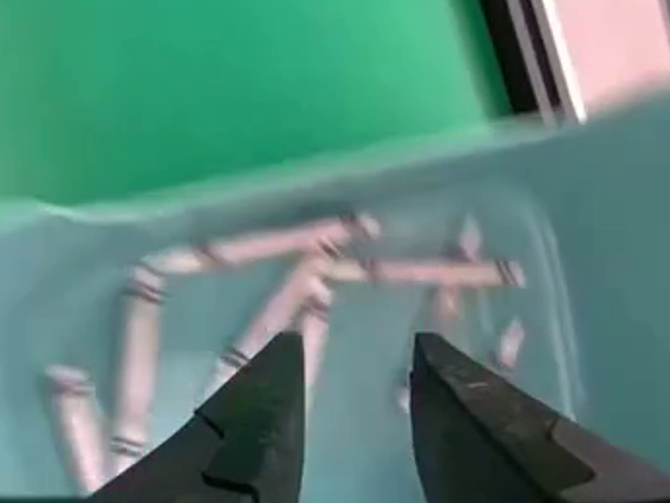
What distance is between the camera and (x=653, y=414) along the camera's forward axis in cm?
27.5

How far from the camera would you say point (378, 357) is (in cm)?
28.2

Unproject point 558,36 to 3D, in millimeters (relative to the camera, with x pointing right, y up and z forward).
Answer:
(104, 101, 302)

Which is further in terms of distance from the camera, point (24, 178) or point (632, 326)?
point (632, 326)

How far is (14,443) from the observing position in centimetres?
23.6

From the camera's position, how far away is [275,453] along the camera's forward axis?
0.221 ft

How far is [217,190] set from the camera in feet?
0.86

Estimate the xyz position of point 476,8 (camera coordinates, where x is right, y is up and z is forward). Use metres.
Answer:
(0.066, 0.115, 0.304)

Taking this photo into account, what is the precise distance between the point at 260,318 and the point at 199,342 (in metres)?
0.03

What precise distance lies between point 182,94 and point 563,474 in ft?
0.75

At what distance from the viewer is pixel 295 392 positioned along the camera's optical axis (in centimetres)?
8.3

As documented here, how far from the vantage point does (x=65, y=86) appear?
0.798 feet

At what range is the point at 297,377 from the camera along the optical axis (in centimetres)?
8.8

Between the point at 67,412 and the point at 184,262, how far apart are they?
0.241ft

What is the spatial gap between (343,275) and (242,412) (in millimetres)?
203

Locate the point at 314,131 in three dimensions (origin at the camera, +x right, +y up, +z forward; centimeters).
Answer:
(-0.9, 5.2, 27.7)

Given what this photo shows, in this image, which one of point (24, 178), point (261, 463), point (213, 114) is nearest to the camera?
point (261, 463)

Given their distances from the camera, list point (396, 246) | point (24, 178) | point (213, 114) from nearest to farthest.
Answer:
1. point (24, 178)
2. point (213, 114)
3. point (396, 246)

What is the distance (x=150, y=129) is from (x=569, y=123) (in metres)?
0.16

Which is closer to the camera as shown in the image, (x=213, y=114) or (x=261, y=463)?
(x=261, y=463)

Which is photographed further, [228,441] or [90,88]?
[90,88]

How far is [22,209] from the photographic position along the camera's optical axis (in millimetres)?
238

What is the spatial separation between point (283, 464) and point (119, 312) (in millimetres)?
192
